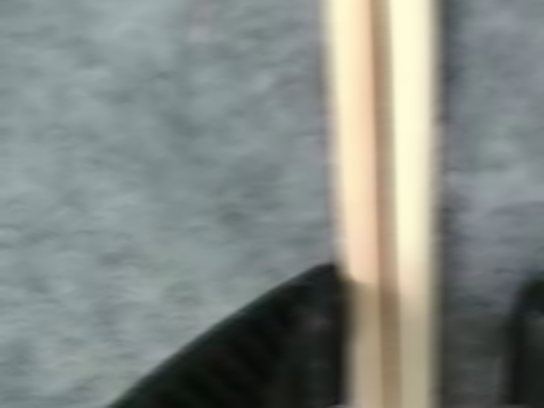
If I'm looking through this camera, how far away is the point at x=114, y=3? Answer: 4.3 inches.
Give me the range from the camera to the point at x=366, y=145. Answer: 4.3 inches.
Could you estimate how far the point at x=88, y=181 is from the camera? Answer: 4.8 inches.
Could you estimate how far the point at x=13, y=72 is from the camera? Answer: 4.7 inches.
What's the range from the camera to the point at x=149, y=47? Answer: 4.4 inches.
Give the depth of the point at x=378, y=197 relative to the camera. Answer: 4.5 inches.
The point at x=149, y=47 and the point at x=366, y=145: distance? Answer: 1.1 inches.
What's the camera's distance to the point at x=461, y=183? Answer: 4.5 inches.
